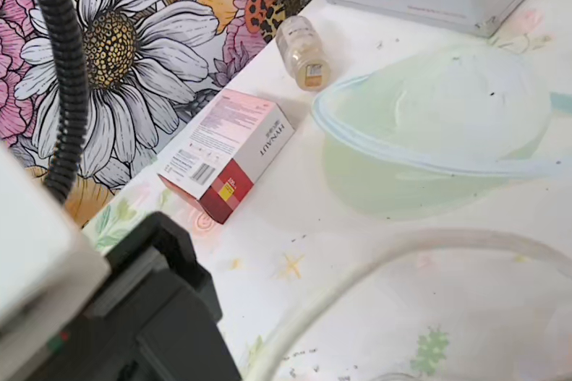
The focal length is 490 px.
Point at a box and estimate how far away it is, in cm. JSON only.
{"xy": [240, 132], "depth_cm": 52.4}
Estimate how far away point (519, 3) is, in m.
0.466
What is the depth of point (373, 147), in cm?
46.7
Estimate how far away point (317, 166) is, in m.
0.497
